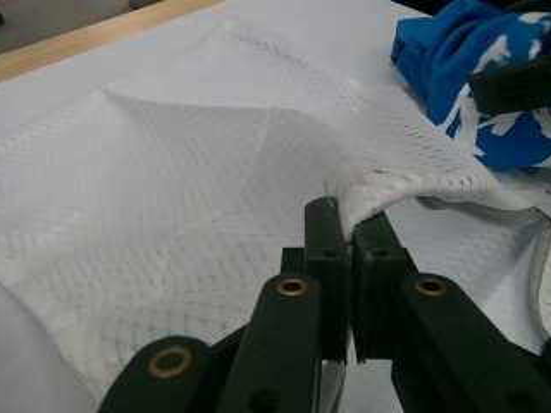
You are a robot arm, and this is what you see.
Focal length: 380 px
Question: closest to cam between the surface at (403,240) and the surface at (388,310)?
Answer: the surface at (388,310)

Question: Depth of the surface at (520,31) from the viewer, in cm?
Answer: approx. 17.2cm

Question: Does the surface at (388,279) lie beyond 17cm of the camera? (Y/N)
Answer: N

Question: Estimate how far from the lens the surface at (443,269) is. I need it in cm.
Answer: approx. 18.9cm

Question: Say the depth of the surface at (221,166). I need it in cm.
Answer: approx. 24.5cm

Question: What is the distance between the camera and the surface at (55,155), in cm?
Answer: approx. 26.1cm

